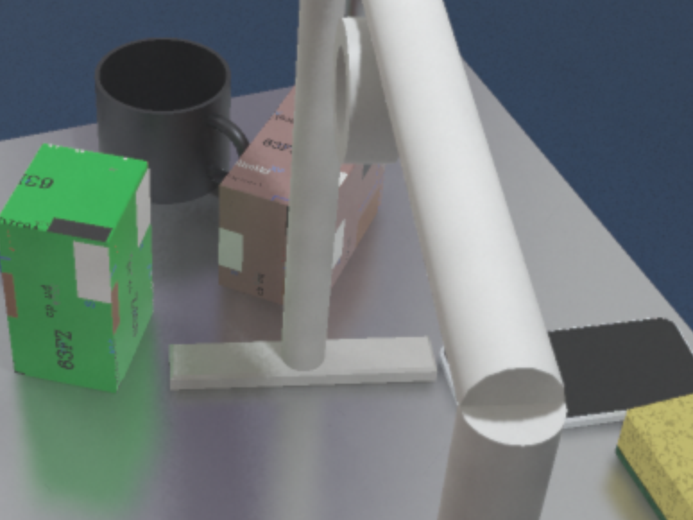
Query: How much distance separates the camera from the box seen at (x=77, y=266), in cm? Digits only.
Result: 77.2
Query: what is distance between pixel (x=248, y=83) and pixel (x=135, y=210)
I need it in cm. Digits only.
Result: 161.4
Query: I'd like the distance from the camera to the mug seen at (x=169, y=137). I need it in cm. Digits only.
Result: 93.3
Query: So how far away from us is pixel (x=248, y=83) in this picture, in cm? Digits only.
Result: 239.1
Query: Estimate the true distance between the mug seen at (x=169, y=137) and the box seen at (x=77, y=266). I need it in cm. Digits only.
Result: 18.4
